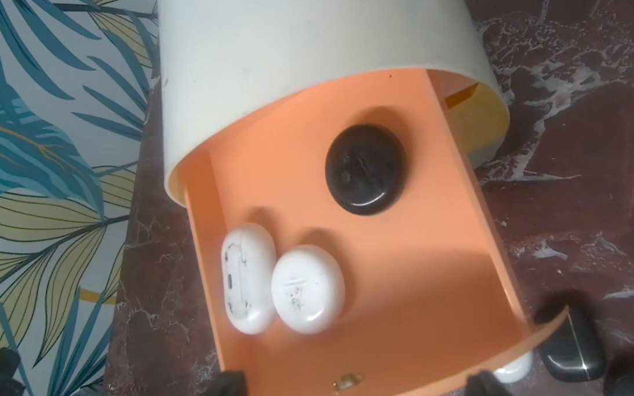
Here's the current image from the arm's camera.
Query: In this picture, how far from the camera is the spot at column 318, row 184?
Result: 252 mm
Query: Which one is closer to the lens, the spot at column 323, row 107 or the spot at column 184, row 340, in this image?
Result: the spot at column 323, row 107
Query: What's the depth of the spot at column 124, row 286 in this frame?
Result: 701 mm
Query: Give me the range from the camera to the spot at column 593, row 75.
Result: 310 mm
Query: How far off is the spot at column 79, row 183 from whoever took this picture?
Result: 708 mm
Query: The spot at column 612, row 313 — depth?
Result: 294 mm
